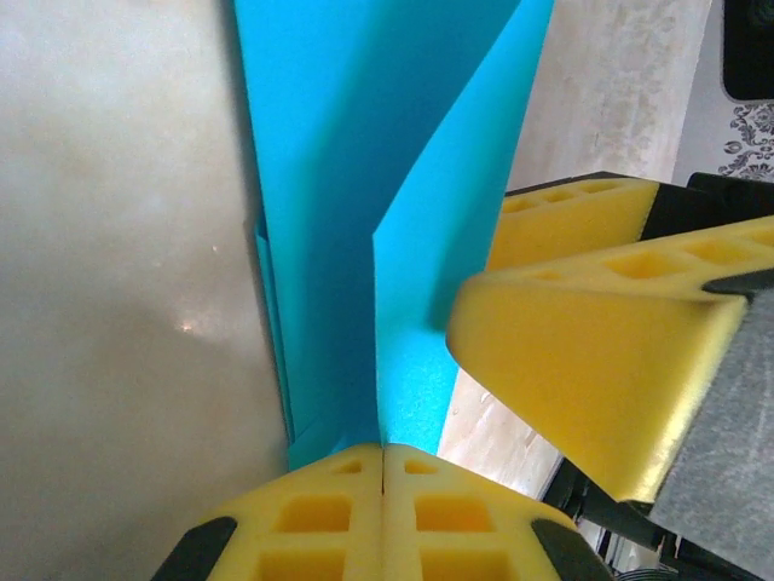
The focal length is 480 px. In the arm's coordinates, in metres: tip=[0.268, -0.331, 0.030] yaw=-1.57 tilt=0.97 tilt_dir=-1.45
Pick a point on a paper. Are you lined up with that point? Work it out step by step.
Paper: at (351, 217)
Going straight down, the gripper lands at: (348, 451)
Error right in the picture ~ 0.000 m
Error up in the picture ~ 0.049 m
Picture right, in the arm's axes = (cos(yaw), sin(yaw)) = (cos(-1.57), sin(-1.57)) = (0.001, -1.000)
Picture up, in the arm's axes = (-sin(yaw), cos(yaw)) = (1.000, 0.001)
Move = error right * picture right + error up * picture up = 0.000 * (0.001, -1.000) + 0.049 * (1.000, 0.001) = (0.049, 0.000) m
Goal = tip + move = (0.268, -0.331) + (0.049, 0.000) = (0.317, -0.331) m
Length of the move = sqrt(0.049**2 + 0.000**2) = 0.049 m
Lined up (within 0.02 m)? 0.049 >= 0.02, so no
